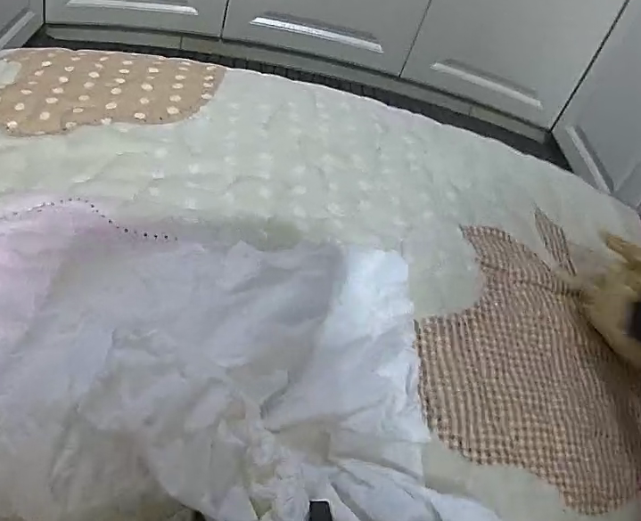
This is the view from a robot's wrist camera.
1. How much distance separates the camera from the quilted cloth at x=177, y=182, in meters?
0.201 meters.
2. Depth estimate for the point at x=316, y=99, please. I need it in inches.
10.5 inches.
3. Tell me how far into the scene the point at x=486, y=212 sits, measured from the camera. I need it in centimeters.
24.3 centimeters.
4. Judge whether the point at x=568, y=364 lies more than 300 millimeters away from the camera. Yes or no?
No.
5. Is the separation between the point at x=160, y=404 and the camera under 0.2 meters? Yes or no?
Yes.
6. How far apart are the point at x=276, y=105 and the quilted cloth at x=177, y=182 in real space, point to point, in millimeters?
76 millimeters.
